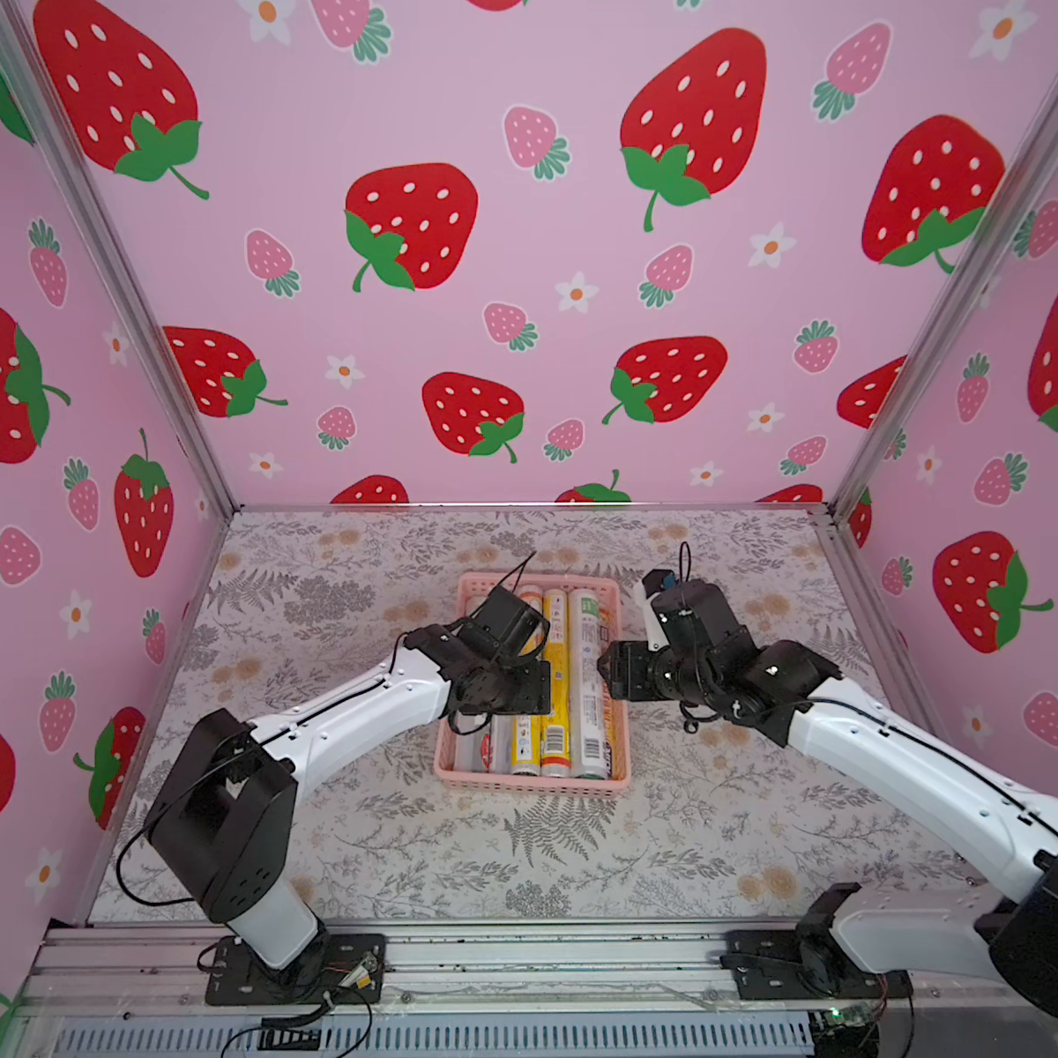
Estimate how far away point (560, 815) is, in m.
0.872
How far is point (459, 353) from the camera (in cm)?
103.2
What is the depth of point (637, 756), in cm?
92.4
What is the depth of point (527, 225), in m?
0.886
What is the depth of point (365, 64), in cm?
74.9
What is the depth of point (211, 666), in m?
1.021
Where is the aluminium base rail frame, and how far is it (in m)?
(661, 989), 0.742 m
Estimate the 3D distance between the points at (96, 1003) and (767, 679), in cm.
81.9
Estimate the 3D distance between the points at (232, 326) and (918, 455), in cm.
112.2
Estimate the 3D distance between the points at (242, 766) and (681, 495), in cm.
99.5
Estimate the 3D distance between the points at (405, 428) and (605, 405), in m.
0.354
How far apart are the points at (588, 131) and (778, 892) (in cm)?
98.5
